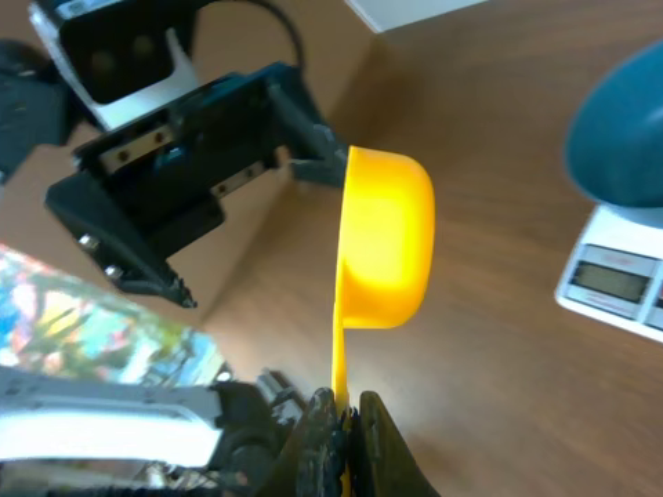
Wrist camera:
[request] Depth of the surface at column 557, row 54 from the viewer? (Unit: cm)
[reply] 58.9cm
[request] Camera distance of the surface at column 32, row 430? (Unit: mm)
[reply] 372mm
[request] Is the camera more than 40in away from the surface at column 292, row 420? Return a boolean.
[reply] False
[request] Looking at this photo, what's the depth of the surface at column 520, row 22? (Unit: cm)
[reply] 68.4cm
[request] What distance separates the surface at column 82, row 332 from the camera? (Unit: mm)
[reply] 2424mm
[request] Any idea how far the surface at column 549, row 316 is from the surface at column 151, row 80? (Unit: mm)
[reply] 390mm
